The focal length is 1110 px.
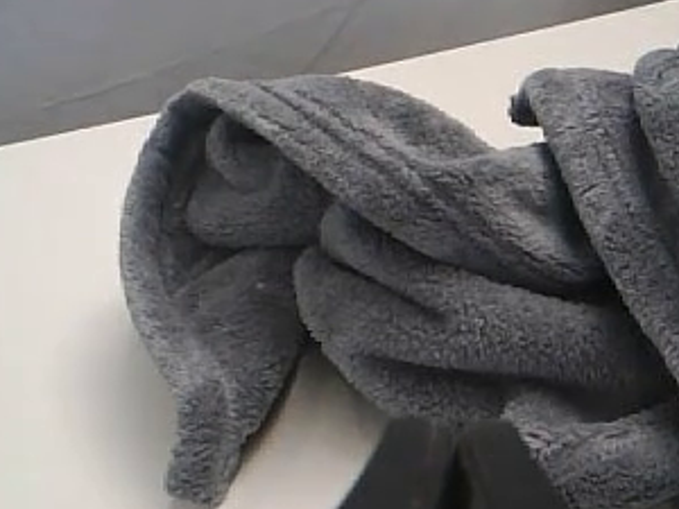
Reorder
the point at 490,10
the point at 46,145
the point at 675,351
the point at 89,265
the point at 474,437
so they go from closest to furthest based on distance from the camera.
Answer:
the point at 474,437, the point at 675,351, the point at 89,265, the point at 46,145, the point at 490,10

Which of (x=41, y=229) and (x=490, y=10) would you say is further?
(x=490, y=10)

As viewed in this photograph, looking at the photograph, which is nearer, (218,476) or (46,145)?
(218,476)

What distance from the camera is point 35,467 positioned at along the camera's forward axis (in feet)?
1.46

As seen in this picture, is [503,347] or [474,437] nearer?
[474,437]

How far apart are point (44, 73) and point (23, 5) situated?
0.249ft

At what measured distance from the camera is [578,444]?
33.6 cm

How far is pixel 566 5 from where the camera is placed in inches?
45.34

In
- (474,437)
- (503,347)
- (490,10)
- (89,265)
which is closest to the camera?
(474,437)

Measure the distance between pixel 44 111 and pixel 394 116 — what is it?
91.4cm

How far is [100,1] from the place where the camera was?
1169mm

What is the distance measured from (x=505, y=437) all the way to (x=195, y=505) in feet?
1.01

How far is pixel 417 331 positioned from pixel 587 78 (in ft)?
0.37

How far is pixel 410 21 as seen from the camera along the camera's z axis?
46.06 inches

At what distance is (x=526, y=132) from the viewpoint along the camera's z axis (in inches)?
22.33

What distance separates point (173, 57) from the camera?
1.20 meters

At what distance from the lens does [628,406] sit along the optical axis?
36.1 cm

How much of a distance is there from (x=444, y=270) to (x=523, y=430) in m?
0.06

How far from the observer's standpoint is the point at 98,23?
1.18 meters

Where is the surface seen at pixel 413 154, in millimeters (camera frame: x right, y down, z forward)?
(25, -34, 380)

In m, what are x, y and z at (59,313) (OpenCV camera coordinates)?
(-0.130, 0.028, 0.539)

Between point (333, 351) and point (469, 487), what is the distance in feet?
0.99

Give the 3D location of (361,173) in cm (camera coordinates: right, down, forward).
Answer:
(0.7, -2.8, 37.8)
